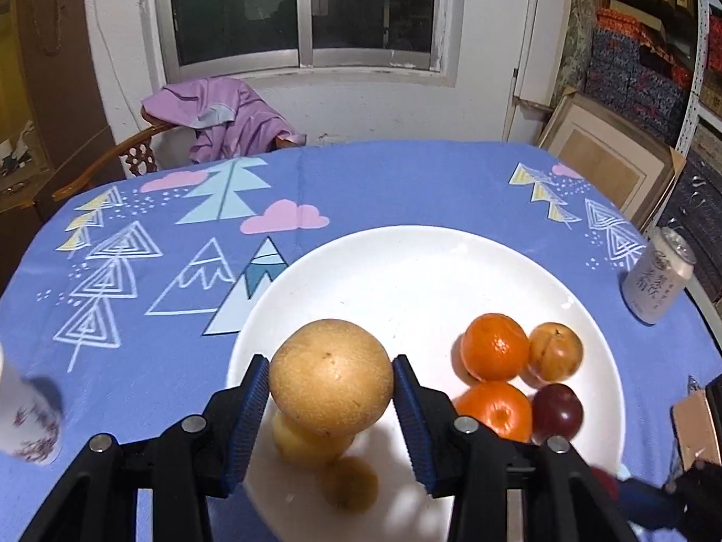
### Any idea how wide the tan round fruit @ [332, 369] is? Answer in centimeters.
About 4.4 cm.

